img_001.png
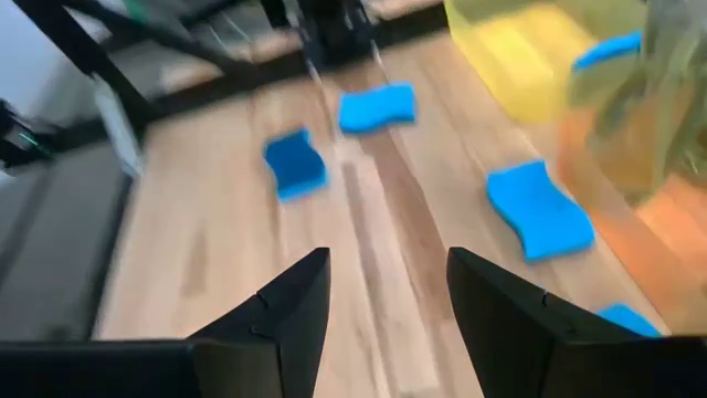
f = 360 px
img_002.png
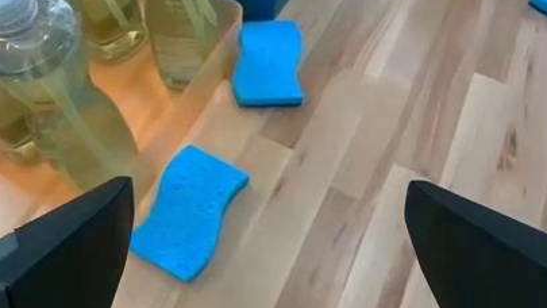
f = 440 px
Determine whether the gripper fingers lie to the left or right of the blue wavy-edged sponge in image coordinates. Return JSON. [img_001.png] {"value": "left"}
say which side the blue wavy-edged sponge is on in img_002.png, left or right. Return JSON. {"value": "left"}
